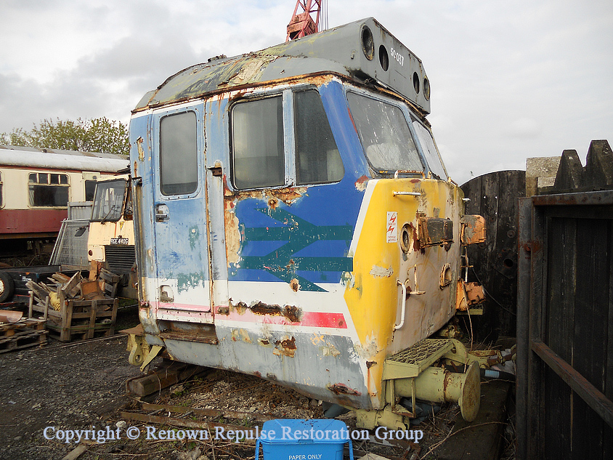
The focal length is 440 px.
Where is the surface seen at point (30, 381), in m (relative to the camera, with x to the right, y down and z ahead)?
(-3.30, 1.82, 5.24)

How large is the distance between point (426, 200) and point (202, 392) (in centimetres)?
302

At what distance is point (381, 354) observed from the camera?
314 cm

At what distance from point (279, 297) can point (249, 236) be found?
56 cm

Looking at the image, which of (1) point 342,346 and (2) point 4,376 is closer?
(1) point 342,346

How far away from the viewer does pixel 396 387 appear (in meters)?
3.25

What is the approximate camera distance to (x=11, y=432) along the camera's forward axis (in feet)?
12.8

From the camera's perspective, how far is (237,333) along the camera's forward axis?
3.71 meters

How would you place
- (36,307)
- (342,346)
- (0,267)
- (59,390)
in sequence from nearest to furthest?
(342,346)
(59,390)
(36,307)
(0,267)

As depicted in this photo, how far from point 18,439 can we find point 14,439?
32mm

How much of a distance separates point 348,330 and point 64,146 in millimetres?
25396

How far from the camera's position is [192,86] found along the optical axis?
4.04 meters

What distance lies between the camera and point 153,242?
13.7ft

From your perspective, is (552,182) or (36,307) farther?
(36,307)

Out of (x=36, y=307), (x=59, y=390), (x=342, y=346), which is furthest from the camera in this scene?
(x=36, y=307)

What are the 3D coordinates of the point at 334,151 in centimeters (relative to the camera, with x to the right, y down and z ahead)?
(21, -58, 324)

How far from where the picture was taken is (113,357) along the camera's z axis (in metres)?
6.11

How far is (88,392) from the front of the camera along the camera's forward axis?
15.7ft

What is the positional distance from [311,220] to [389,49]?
183 cm

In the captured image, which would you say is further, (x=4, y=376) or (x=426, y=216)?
(x=4, y=376)

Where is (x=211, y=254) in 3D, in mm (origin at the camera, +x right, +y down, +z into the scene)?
(-821, 214, 3789)

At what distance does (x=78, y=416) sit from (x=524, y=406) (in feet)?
12.8

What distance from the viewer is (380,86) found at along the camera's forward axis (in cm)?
379
